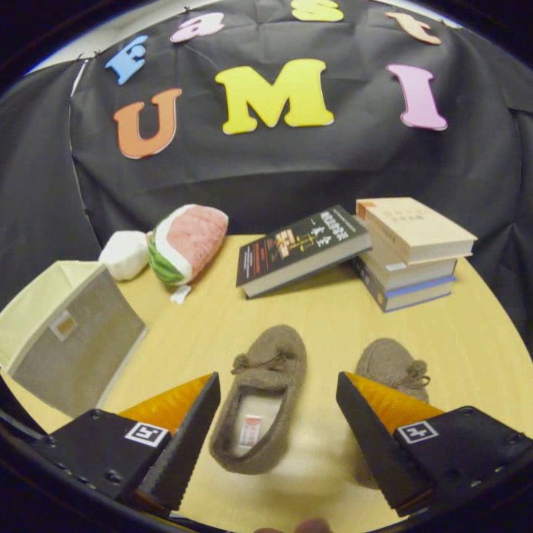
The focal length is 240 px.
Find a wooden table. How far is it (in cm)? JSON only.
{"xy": [471, 333], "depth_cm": 29.6}
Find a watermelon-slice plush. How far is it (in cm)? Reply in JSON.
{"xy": [187, 243], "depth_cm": 48.1}
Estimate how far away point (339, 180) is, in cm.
66.7
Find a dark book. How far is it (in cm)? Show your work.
Pixel: (301, 248)
Opposite edges: (237, 276), (361, 224)
Apparent size = √((361 - 237)² + (276 - 224)²) = 134 px
Physical size ≈ 26.2 cm
Depth = focal length · physical size / apparent size = 240 · 26.2 / 134 = 46.9 cm
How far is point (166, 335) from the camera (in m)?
0.37
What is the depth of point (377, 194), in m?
0.67
